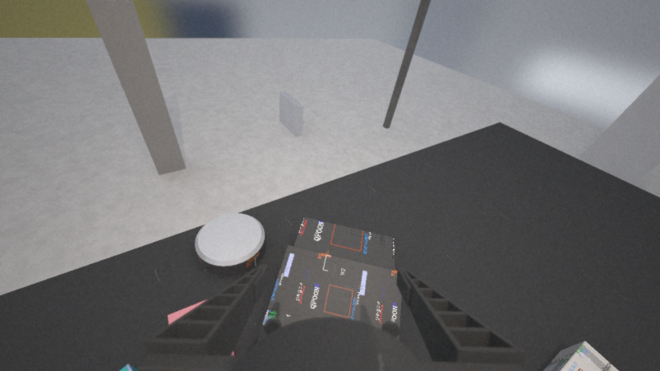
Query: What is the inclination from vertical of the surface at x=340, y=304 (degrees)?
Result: 73
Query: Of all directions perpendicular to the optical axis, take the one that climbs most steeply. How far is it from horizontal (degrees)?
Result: 50
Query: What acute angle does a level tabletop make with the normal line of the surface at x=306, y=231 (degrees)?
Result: 90
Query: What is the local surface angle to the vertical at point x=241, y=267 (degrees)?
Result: 0
